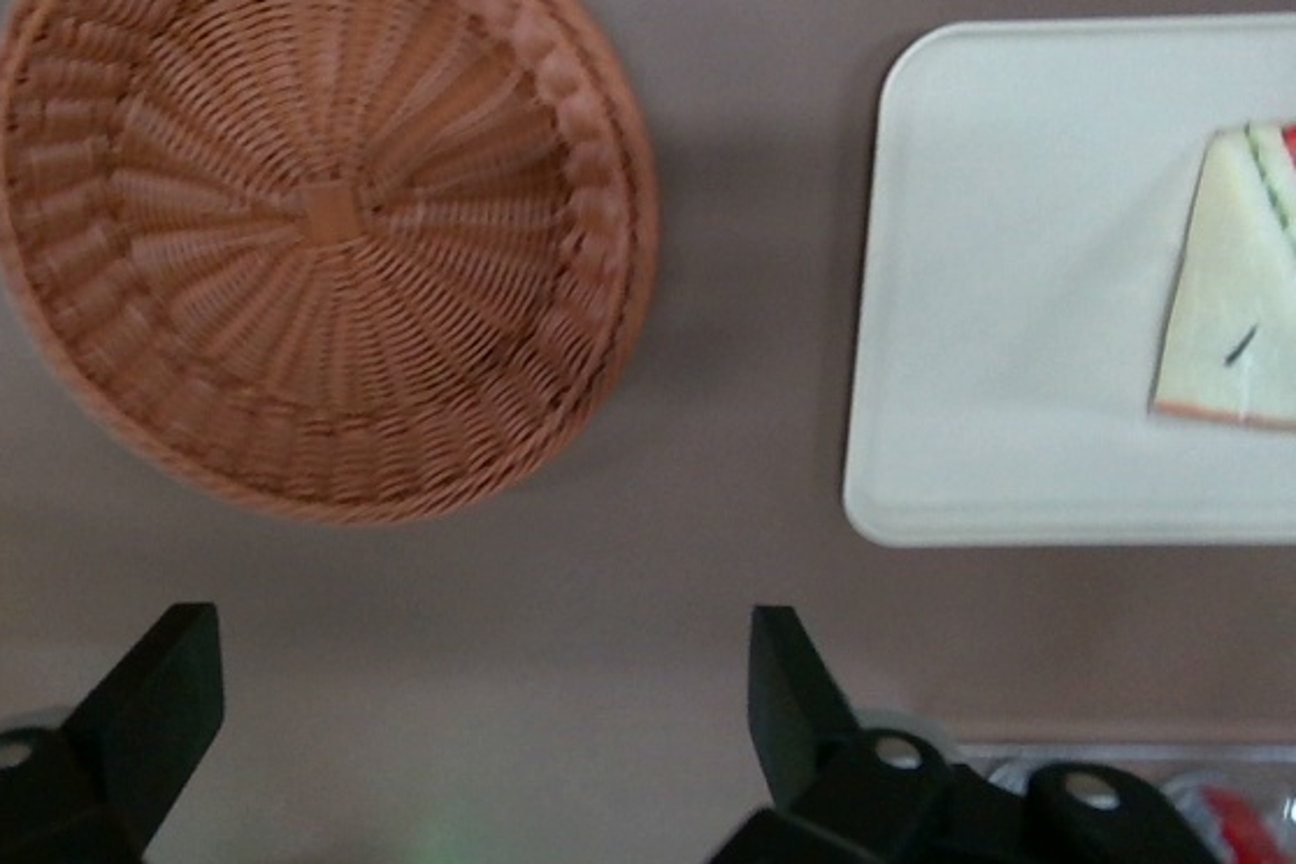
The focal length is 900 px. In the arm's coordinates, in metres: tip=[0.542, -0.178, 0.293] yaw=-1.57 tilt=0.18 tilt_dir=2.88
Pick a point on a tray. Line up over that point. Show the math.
Tray: pixel (1018, 272)
Spot straight below the gripper: (556, 247)
Error right in the image ≈ 0.224 m
Error up in the image ≈ -0.016 m
Image right, in the arm's axes = (cos(yaw), sin(yaw)) = (cos(-1.57), sin(-1.57)) = (0.001, -1.000)
Image up, in the arm's axes = (-sin(yaw), cos(yaw)) = (1.000, 0.001)
Move = error right × image right + error up × image up = 0.224 × (0.001, -1.000) + (-0.016) × (1.000, 0.001) = (-0.016, -0.224) m
Target = tip + move = (0.542, -0.178) + (-0.016, -0.224) = (0.526, -0.402) m
Distance to move = √((-0.016)² + (-0.224)²) = 0.225 m
Lined up to begin with (within 0.02 m)? 0.225 ≥ 0.02, so no
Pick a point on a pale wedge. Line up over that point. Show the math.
Pale wedge: pixel (1232, 284)
Spot straight below the gripper: (556, 247)
Error right in the image ≈ 0.327 m
Error up in the image ≈ -0.022 m
Image right, in the arm's axes = (cos(yaw), sin(yaw)) = (cos(-1.57), sin(-1.57)) = (0.001, -1.000)
Image up, in the arm's axes = (-sin(yaw), cos(yaw)) = (1.000, 0.001)
Move = error right × image right + error up × image up = 0.327 × (0.001, -1.000) + (-0.022) × (1.000, 0.001) = (-0.022, -0.327) m
Target = tip + move = (0.542, -0.178) + (-0.022, -0.327) = (0.520, -0.505) m
Distance to move = √((-0.022)² + (-0.327)²) = 0.328 m
Lined up to begin with (within 0.02 m)? 0.328 ≥ 0.02, so no
